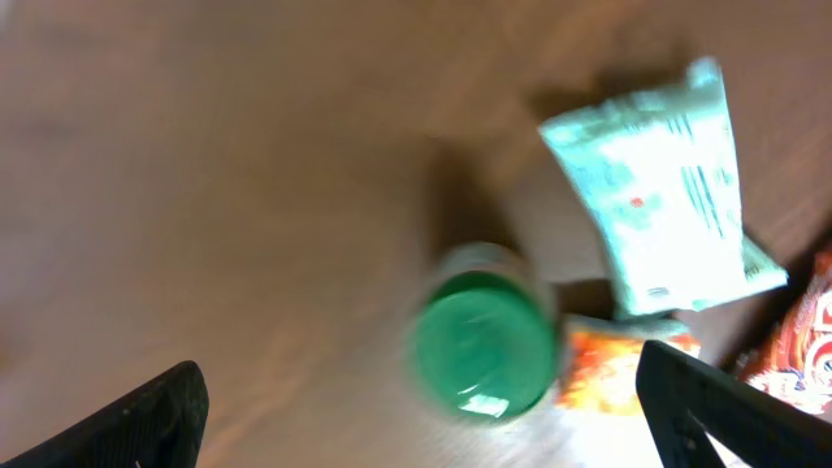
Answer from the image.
If the ribbed green cap at (484,358) were picked up and set down at the packet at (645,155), it would have traveled across the image to the right.
Vertical direction in the photo, the ribbed green cap at (484,358) to the packet: up.
